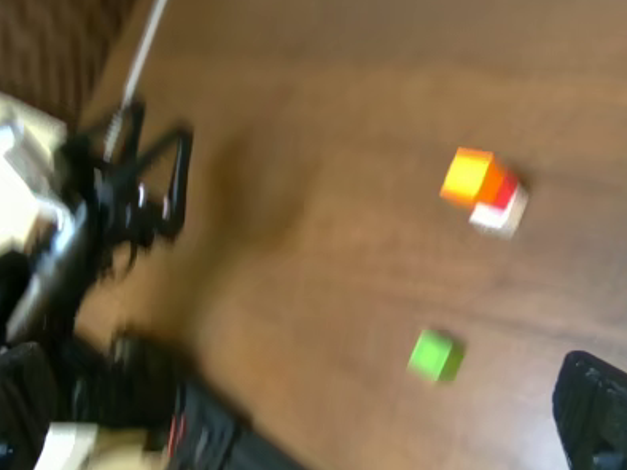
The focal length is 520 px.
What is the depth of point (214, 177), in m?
0.625
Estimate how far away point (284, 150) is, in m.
0.564
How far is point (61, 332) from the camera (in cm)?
42.6
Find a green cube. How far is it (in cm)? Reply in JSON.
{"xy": [436, 357], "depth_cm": 37.4}
